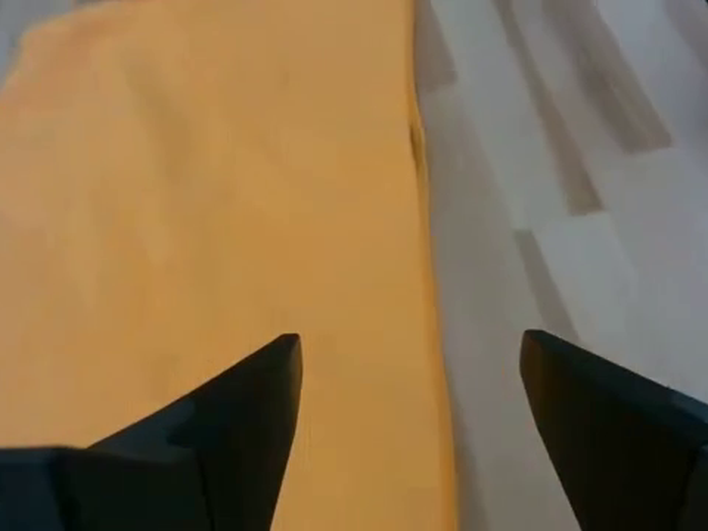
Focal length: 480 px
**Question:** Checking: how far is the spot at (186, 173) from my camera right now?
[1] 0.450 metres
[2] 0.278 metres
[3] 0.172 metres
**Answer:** 2

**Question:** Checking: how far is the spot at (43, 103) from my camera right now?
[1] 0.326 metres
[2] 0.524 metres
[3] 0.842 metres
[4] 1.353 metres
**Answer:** 1

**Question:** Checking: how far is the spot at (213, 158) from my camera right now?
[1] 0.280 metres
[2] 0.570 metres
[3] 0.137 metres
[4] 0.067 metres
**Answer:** 1

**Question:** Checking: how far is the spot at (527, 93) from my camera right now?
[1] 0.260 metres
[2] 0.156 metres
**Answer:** 1

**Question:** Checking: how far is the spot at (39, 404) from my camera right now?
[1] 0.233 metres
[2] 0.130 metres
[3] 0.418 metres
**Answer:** 1

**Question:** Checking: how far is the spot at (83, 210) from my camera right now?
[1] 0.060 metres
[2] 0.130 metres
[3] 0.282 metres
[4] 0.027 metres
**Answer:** 3

